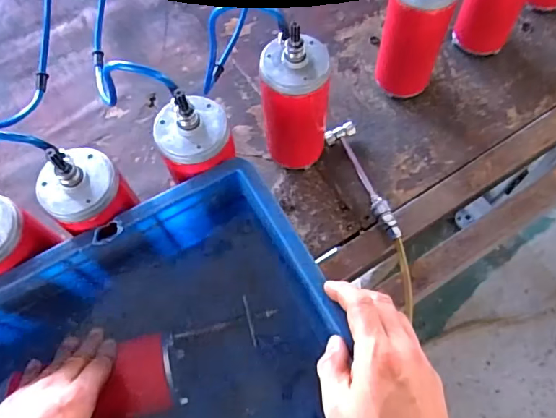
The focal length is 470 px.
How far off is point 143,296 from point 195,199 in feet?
0.430

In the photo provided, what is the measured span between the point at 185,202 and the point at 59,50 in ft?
1.356

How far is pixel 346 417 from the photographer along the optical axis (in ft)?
1.092

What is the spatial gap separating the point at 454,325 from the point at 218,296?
37.93 inches

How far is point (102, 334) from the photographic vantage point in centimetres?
46.8

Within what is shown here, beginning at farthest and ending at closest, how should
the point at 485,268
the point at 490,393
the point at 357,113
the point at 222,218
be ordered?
the point at 485,268, the point at 490,393, the point at 357,113, the point at 222,218

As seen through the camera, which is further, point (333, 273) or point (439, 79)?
point (439, 79)

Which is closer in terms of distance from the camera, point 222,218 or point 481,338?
point 222,218

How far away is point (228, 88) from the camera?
0.674m

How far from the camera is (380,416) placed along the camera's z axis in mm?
320

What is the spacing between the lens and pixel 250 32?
71.9 centimetres

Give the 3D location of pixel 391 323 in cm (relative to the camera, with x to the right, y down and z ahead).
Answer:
(8.8, 9.0, 36.6)

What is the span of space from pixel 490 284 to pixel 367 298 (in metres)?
1.091

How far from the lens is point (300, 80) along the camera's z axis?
0.475 m

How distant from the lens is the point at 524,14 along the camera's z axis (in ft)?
2.301

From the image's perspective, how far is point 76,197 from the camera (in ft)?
1.401

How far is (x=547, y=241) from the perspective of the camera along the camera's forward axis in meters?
1.362

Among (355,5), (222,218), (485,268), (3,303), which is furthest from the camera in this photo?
(485,268)

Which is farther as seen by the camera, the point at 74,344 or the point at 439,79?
the point at 439,79

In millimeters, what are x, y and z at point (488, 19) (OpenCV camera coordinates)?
(278, -249, 618)

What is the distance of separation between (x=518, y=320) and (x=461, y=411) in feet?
0.952

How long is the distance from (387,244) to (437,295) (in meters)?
0.787

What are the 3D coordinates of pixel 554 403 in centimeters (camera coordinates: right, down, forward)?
(70.8, 49.8, 119.6)
